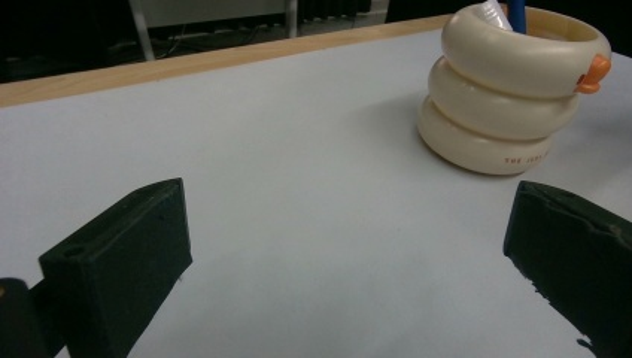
### In terms of depth, which comes first from the camera: the surface at <367, 146> or the surface at <391, 45>?
The surface at <367, 146>.

### Roughly how far is the surface at <540, 257> from the surface at <213, 231> in the actual scene? Answer in mm.
About 162 mm.

### Of the surface at <67, 33> and the surface at <422, 297>, which has the smaller depth?
The surface at <422, 297>.

### The surface at <213, 231> and the surface at <540, 257>: which is further from the camera?
The surface at <213, 231>.

### Checking: how far is the surface at <173, 199> from my camera right now? Answer in mm.
About 80 mm.

### How far is the surface at <391, 45> located from the surface at <173, 199>? Answer in mm.
About 424 mm.

